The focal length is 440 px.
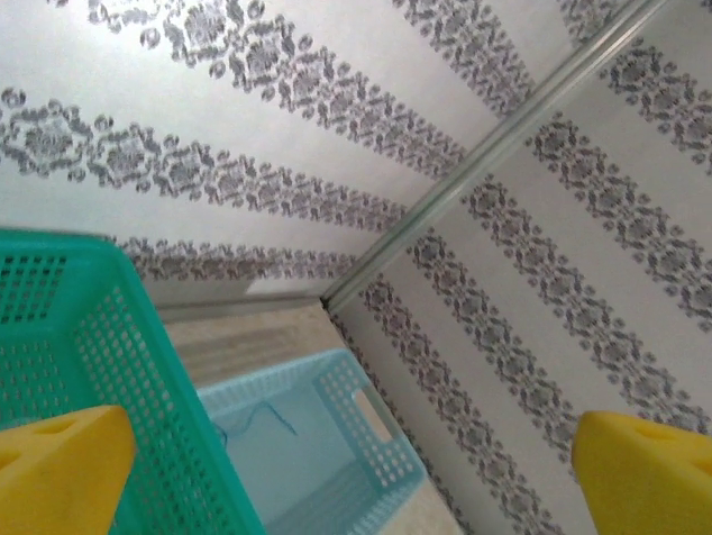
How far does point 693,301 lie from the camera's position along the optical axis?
1.944 feet

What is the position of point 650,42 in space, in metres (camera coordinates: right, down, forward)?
(0.410, -0.313, 0.616)

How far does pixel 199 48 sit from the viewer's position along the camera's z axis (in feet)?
1.097

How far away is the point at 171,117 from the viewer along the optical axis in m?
0.370

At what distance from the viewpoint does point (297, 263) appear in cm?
72.2

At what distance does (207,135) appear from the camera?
405mm

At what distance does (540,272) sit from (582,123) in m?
0.232

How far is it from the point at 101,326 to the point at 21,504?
40.7 cm

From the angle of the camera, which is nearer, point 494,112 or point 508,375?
point 494,112

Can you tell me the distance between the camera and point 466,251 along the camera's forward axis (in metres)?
0.761

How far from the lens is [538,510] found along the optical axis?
2.282 feet

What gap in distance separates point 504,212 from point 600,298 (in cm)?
19.3

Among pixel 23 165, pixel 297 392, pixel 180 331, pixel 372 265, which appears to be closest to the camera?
pixel 23 165

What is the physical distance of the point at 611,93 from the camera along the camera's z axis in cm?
64.3

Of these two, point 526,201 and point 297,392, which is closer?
point 297,392

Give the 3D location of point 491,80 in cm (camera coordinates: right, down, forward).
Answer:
(18.1, -24.9, 59.0)

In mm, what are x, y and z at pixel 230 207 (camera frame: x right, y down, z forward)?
(-145, -70, 511)

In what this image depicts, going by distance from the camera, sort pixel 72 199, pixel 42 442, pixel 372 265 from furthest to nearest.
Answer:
pixel 372 265, pixel 72 199, pixel 42 442

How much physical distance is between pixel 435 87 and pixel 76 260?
43.7cm

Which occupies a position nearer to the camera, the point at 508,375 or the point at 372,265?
the point at 508,375

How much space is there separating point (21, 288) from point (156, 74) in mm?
231

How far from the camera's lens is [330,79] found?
1.427 feet

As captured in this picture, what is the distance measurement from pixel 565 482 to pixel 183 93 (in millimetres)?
735
